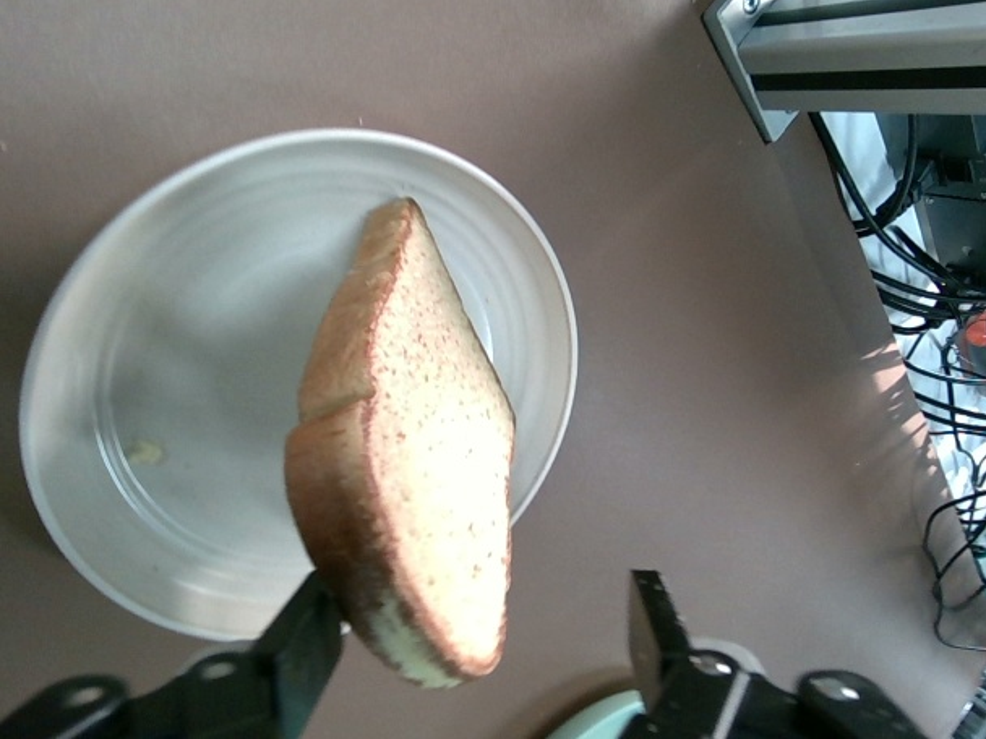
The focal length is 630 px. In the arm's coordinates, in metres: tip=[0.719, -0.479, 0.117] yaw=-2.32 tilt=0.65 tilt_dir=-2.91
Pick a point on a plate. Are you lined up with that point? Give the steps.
Plate: at (180, 417)
Spot straight below the gripper: (478, 585)
Offset right in the picture ≈ -0.058 m
Offset up in the picture ≈ 0.013 m
Picture right, in the arm's axes = (cos(yaw), sin(yaw)) = (cos(-2.32), sin(-2.32)) = (-0.681, -0.732)
Picture up, in the arm's axes = (-sin(yaw), cos(yaw)) = (0.732, -0.681)
Move = offset right · picture right + offset up · picture up = -0.058 · (-0.681, -0.732) + 0.013 · (0.732, -0.681) = (0.049, 0.034) m
Goal = tip + move = (0.719, -0.479) + (0.049, 0.034) = (0.768, -0.445) m
Length of the move = √(0.049² + 0.034²) = 0.060 m
Lined up (within 0.02 m)? 0.060 ≥ 0.02, so no
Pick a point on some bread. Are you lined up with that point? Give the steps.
Bread: at (414, 480)
Spot straight below the gripper: (478, 585)
Offset right in the picture ≈ -0.012 m
Offset up in the picture ≈ 0.033 m
Picture right, in the arm's axes = (cos(yaw), sin(yaw)) = (cos(-2.32), sin(-2.32)) = (-0.681, -0.732)
Picture up, in the arm's axes = (-sin(yaw), cos(yaw)) = (0.732, -0.681)
Move = offset right · picture right + offset up · picture up = -0.012 · (-0.681, -0.732) + 0.033 · (0.732, -0.681) = (0.032, -0.014) m
Goal = tip + move = (0.719, -0.479) + (0.032, -0.014) = (0.751, -0.493) m
Length of the move = √(0.032² + (-0.014)²) = 0.035 m
Lined up (within 0.02 m)? 0.035 ≥ 0.02, so no
